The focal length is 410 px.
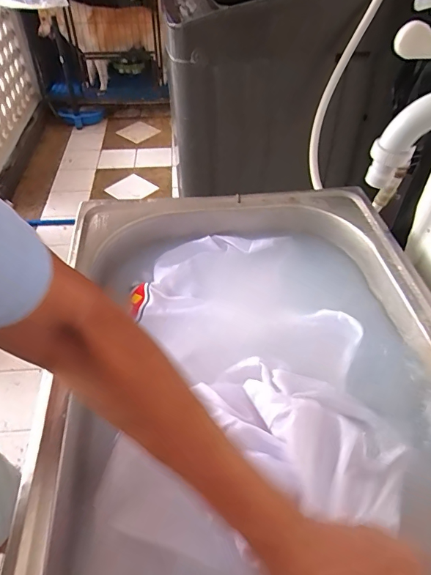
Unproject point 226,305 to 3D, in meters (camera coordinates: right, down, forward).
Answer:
(0.014, 0.021, 0.508)

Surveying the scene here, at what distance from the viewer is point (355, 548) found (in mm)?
251

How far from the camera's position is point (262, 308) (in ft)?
1.65

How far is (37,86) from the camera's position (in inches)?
90.36

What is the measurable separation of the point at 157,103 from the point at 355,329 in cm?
228.9

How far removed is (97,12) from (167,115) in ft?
2.02

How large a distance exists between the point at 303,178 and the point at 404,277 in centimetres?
47.3

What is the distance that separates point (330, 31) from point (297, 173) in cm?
30.3

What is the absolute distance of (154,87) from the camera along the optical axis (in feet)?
7.89

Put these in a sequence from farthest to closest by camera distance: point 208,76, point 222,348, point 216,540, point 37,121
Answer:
point 37,121, point 208,76, point 222,348, point 216,540

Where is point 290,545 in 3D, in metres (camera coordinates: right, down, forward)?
(0.045, 0.154, 0.255)

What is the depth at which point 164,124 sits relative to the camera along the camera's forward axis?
2376 mm

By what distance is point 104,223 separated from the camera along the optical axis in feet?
1.78

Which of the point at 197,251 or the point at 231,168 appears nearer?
the point at 197,251

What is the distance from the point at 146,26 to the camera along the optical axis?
2.05m

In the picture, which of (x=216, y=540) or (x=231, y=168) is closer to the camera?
(x=216, y=540)

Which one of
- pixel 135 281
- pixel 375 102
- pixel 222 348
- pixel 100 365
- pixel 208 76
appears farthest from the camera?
pixel 375 102

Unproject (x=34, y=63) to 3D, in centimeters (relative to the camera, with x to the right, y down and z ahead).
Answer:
(-100.5, -124.9, 221.5)

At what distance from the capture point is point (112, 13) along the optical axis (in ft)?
6.68

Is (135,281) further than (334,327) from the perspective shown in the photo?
Yes

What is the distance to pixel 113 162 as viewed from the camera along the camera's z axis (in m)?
2.14

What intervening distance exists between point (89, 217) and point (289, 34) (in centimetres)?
60.5

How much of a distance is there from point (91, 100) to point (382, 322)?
7.880 ft
